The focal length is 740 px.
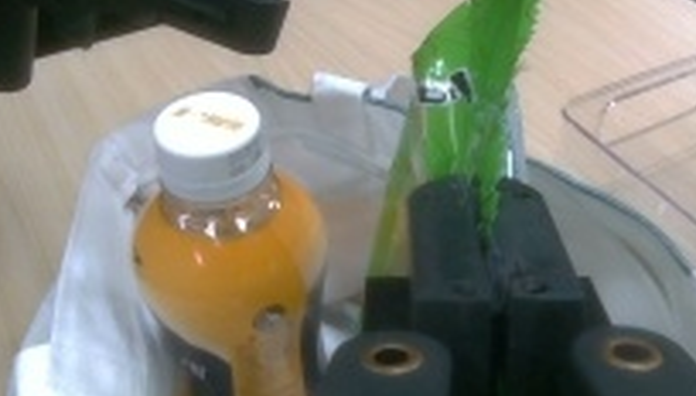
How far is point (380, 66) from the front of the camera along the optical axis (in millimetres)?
520

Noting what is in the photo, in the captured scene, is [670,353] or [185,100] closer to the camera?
[670,353]

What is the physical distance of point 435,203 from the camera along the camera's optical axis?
0.101 m

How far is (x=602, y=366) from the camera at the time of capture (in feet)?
0.220

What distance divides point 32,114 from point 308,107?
0.260 meters

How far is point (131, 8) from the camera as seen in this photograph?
0.840 ft

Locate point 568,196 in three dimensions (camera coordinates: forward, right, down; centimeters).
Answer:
(22.2, 6.7, -0.1)

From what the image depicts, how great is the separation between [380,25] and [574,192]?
36.8 centimetres

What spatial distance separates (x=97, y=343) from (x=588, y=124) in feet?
0.846

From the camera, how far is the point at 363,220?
0.353 metres

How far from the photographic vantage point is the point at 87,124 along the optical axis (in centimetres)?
47.6

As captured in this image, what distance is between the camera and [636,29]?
55.3 centimetres

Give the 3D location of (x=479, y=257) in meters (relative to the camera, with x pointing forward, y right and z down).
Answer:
(0.086, 0.015, 0.007)

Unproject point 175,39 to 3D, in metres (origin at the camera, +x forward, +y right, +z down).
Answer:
(0.546, -0.123, -0.115)

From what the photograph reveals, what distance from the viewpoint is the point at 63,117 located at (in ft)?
1.581

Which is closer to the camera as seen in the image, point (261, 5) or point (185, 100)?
point (185, 100)

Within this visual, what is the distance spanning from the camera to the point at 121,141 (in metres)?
0.316

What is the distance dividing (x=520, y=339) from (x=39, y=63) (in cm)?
51.6

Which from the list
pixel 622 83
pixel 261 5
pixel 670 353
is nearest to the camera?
pixel 670 353

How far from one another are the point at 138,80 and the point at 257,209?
324mm

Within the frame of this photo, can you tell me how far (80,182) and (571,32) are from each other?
0.362 metres

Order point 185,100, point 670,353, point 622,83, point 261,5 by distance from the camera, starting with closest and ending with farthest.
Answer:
1. point 670,353
2. point 185,100
3. point 261,5
4. point 622,83
